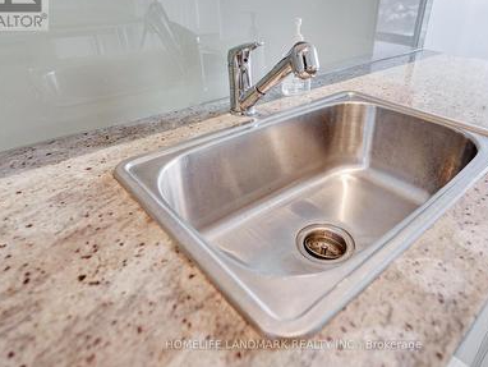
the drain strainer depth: 758 millimeters.
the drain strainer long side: 108 millimeters.
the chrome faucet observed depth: 736 millimeters.
